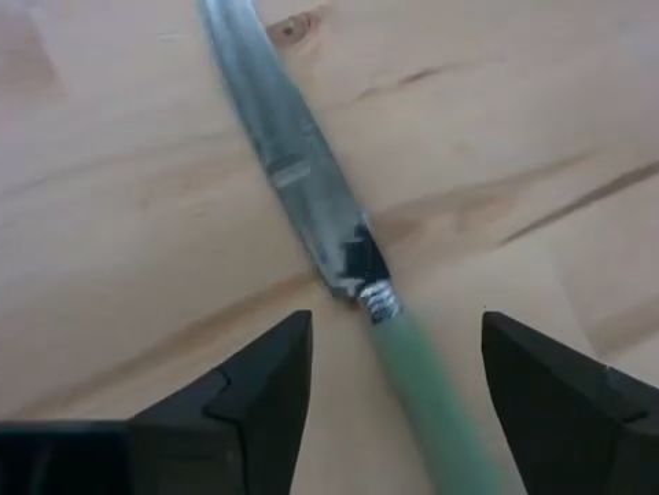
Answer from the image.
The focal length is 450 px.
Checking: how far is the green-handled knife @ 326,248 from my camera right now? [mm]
127 mm.

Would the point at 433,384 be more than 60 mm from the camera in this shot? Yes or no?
Yes.

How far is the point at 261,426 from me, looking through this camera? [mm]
66 mm.

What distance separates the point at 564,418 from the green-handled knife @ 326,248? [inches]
3.0 in.

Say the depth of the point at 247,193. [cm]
13.1 cm.

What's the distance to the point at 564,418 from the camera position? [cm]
6.8 cm.

